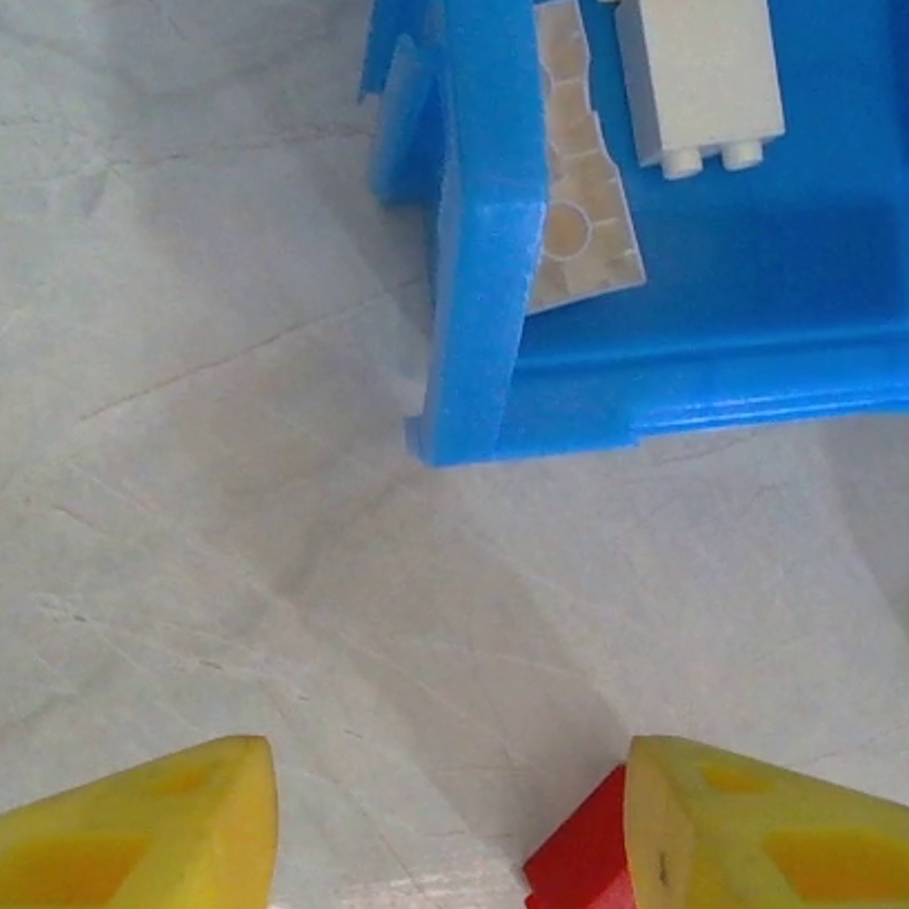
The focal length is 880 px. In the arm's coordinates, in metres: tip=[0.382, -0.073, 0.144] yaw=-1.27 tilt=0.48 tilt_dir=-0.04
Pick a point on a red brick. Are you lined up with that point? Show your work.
Red brick: pixel (572, 878)
Where the gripper would land: (359, 598)
Gap right in the picture ≈ 0.049 m
Gap up in the picture ≈ -0.067 m
Picture right, in the arm's axes = (cos(yaw), sin(yaw)) = (cos(-1.27), sin(-1.27)) = (0.296, -0.955)
Picture up, in the arm's axes = (-sin(yaw), cos(yaw)) = (0.955, 0.296)
Move = gap right · picture right + gap up · picture up = 0.049 · (0.296, -0.955) + (-0.067) · (0.955, 0.296) = (-0.049, -0.067) m
Target = tip + move = (0.382, -0.073) + (-0.049, -0.067) = (0.333, -0.140) m
Length of the move = √((-0.049)² + (-0.067)²) = 0.083 m
Lined up (within 0.02 m)? 0.083 ≥ 0.02, so no
